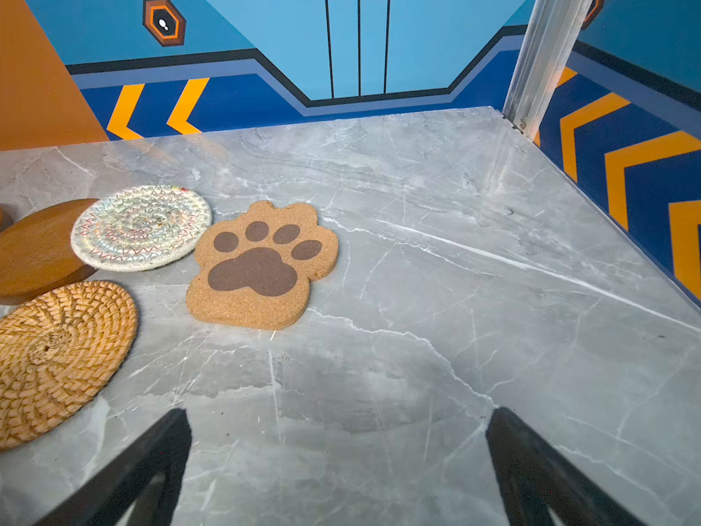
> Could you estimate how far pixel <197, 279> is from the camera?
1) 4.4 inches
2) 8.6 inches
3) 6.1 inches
2)
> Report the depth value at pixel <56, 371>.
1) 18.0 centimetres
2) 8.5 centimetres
1)
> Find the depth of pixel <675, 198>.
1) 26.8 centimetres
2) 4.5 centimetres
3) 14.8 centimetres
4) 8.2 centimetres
1)
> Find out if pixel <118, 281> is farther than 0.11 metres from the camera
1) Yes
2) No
1)
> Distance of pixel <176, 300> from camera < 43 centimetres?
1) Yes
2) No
1)
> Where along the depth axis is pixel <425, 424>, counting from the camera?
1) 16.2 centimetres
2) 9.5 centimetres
1)
